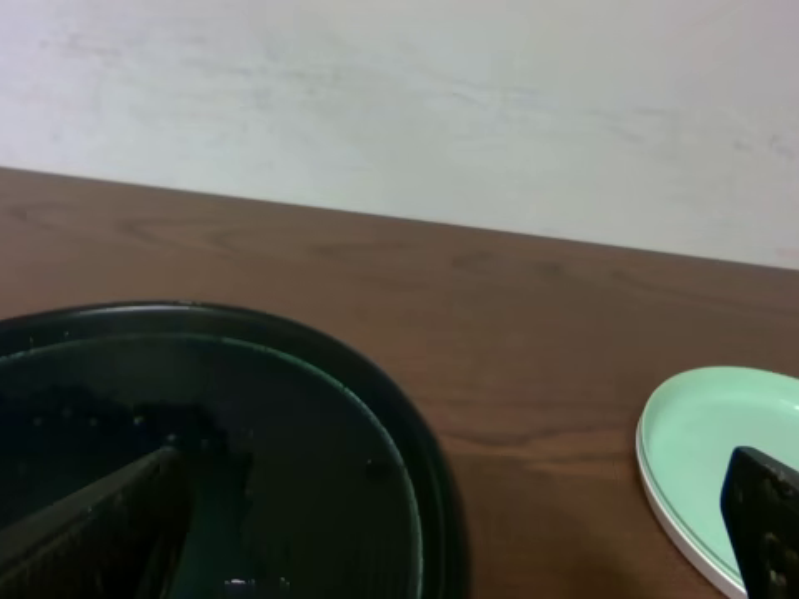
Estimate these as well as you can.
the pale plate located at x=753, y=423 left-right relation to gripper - right
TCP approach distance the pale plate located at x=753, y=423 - 221 mm
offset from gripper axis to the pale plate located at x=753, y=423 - right by 202 mm; down by 154 mm
